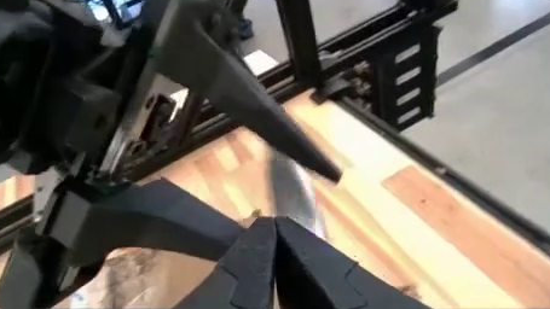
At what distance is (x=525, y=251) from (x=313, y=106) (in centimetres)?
32.2

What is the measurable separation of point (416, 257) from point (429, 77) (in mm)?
442

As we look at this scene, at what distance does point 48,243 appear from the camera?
0.14 m

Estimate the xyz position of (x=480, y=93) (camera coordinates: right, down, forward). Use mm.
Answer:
(953, -283, 1921)

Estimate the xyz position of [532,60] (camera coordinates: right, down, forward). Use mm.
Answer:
(1232, -449, 2003)

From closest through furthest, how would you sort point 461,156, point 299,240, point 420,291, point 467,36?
point 299,240 < point 420,291 < point 461,156 < point 467,36

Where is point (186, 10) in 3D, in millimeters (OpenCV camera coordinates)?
(-29, -47, 126)

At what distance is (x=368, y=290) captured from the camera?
0.07 metres

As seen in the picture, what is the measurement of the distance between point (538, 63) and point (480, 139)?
2.008ft

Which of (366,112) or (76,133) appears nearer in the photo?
(76,133)

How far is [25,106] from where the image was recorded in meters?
0.13

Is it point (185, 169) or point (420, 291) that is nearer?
point (420, 291)

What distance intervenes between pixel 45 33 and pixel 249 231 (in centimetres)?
9.4

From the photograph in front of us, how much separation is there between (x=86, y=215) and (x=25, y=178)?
616 mm

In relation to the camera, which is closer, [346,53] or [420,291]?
[420,291]

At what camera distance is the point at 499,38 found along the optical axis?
87.18 inches

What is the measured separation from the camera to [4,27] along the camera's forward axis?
9.9 centimetres

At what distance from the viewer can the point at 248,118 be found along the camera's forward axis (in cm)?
13.7

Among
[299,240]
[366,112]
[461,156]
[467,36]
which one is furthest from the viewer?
[467,36]

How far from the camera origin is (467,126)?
177.5 centimetres

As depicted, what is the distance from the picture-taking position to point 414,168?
1.487 ft

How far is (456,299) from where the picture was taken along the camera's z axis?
0.34 metres

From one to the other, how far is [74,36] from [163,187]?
0.232ft
